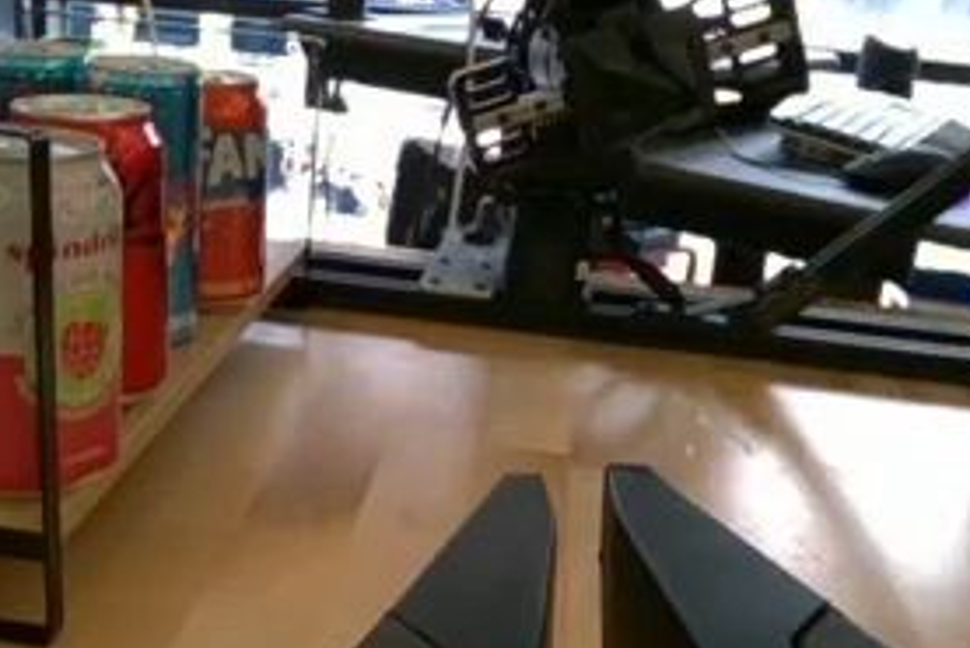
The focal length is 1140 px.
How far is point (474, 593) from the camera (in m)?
0.076
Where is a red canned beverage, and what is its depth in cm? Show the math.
Location: (236, 120)
Endpoints: (232, 75), (232, 302)
Span in pixels = 302 − 75 = 227 px
Real span ≈ 11.9 cm
Distance from the camera = focal length × real span / span in pixels = 1140 × 11.9 / 227 = 59.8 cm
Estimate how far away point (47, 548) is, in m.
0.378
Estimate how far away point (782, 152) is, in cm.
111.6
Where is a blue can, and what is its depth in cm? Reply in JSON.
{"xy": [26, 68], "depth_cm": 46.2}
